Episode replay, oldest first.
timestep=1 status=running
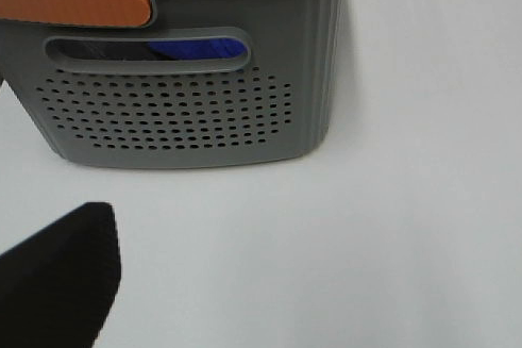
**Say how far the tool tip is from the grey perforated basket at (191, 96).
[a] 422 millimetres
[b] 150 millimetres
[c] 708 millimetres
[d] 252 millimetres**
[d] 252 millimetres

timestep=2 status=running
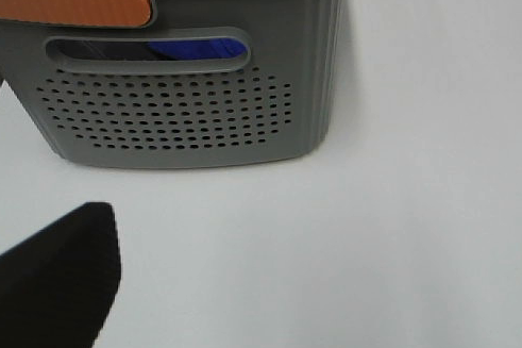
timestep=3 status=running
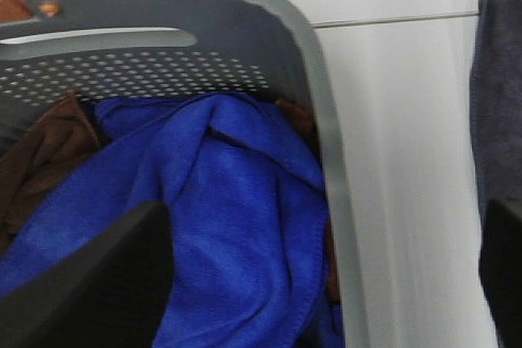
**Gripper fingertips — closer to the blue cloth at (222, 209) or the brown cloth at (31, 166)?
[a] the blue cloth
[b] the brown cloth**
[a] the blue cloth

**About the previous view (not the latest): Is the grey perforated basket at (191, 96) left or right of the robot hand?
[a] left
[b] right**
[a] left

